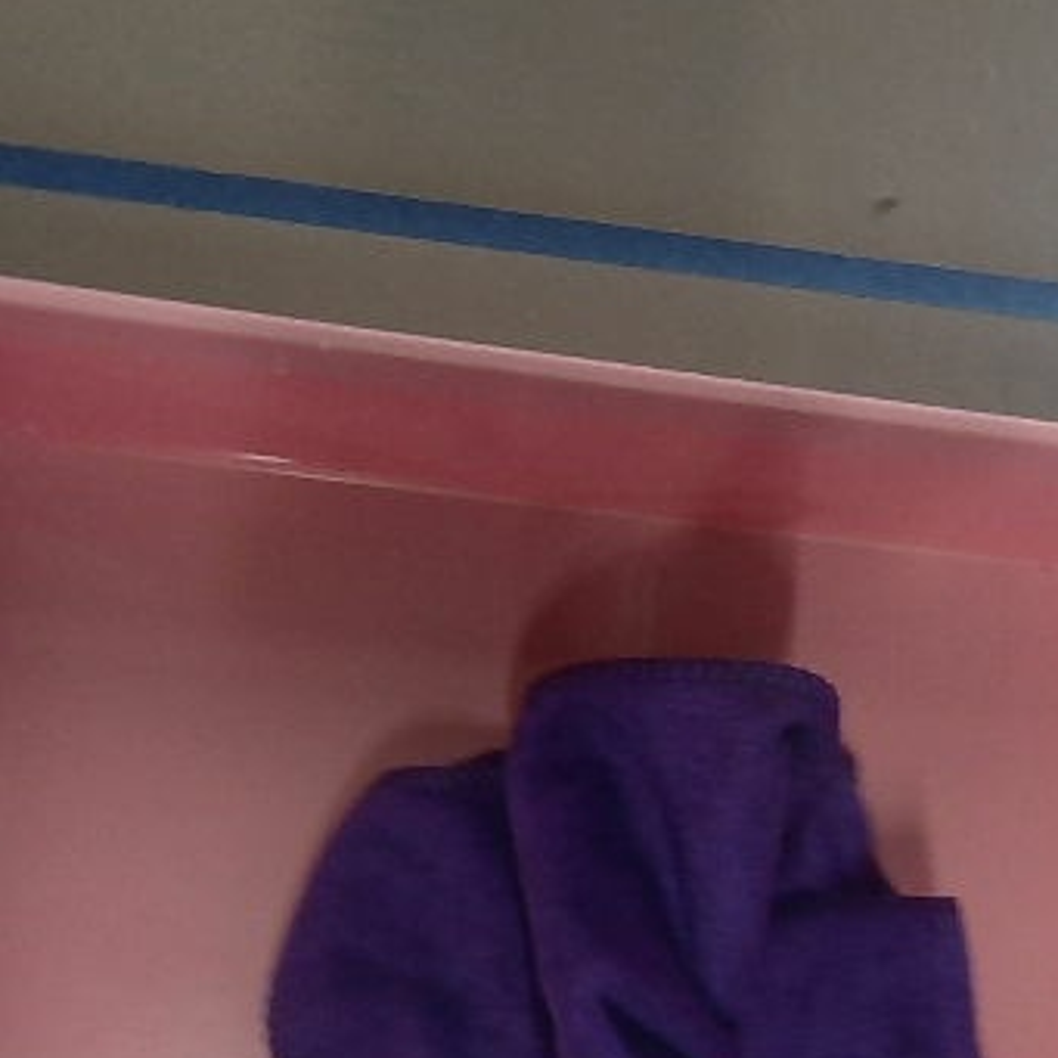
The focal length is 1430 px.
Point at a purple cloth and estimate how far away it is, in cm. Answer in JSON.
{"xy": [622, 1034], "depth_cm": 28.3}
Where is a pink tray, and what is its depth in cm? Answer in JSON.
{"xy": [85, 584], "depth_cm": 32.8}
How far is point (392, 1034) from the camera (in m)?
0.313
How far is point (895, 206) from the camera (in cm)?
36.9
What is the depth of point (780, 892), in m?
0.320
